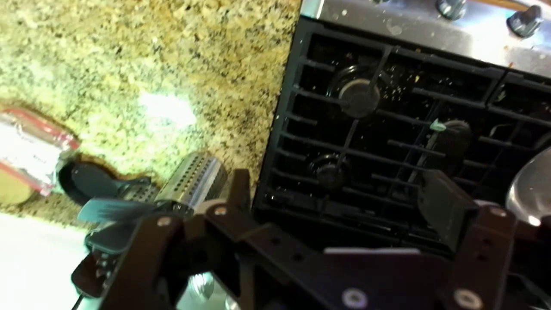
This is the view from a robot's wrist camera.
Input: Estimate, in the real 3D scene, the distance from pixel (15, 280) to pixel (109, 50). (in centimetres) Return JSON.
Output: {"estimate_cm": 55.7}
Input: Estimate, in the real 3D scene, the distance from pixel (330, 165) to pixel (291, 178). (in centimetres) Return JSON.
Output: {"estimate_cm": 9.9}
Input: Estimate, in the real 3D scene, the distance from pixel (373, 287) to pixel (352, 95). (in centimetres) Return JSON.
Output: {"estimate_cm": 58.5}
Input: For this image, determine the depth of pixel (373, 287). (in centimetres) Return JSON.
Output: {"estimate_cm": 8.1}
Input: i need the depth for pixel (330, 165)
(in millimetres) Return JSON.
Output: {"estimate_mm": 709}
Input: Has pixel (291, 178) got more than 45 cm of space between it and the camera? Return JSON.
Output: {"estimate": true}
